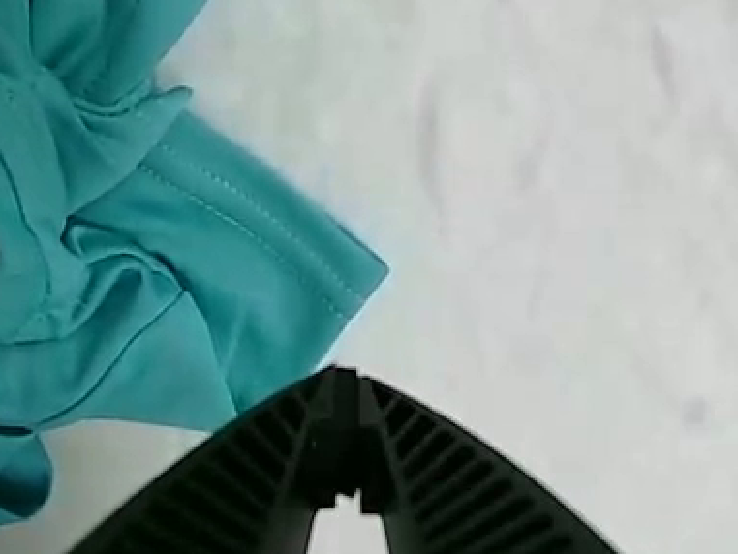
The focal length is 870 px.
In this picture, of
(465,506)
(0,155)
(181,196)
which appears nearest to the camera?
(465,506)

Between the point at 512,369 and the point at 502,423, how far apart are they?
1.5cm

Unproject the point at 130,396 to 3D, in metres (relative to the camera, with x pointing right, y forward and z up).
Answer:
(-0.057, 0.210, -0.028)

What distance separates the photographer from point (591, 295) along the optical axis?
0.696ft

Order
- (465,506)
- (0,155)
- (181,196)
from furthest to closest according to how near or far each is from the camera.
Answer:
(181,196) > (0,155) > (465,506)

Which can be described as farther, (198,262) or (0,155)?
(198,262)

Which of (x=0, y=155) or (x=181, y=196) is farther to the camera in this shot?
(x=181, y=196)

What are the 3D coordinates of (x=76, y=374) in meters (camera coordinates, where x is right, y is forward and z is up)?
(-0.068, 0.205, -0.023)

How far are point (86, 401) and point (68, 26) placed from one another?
8.4cm

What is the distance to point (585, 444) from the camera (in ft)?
0.733

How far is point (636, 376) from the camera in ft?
0.714

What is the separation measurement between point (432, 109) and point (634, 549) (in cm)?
12.8

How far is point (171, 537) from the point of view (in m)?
0.096

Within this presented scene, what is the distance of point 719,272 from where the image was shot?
20.9cm

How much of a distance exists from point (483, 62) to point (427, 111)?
0.055 ft

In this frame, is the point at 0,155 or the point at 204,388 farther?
the point at 204,388

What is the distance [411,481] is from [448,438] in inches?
0.43

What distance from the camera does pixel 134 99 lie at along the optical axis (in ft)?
0.611

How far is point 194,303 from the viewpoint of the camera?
21.1 cm

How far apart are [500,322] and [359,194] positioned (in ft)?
0.155

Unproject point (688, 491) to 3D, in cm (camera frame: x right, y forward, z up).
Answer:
(8.3, 22.5, -5.6)

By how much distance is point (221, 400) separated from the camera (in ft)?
0.708

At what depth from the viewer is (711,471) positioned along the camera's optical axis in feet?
0.733
